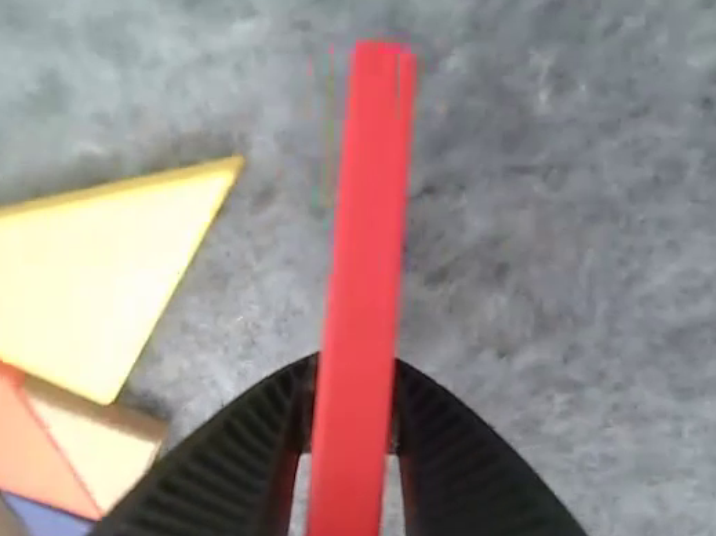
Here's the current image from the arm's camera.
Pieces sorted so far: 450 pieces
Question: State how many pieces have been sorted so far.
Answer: 450 pieces

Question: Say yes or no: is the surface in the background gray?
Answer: Yes

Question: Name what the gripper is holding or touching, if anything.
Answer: A long red bar

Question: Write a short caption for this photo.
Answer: Colorful flat shapes on a gray surface

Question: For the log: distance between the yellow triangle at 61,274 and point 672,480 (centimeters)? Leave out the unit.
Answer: 15.3

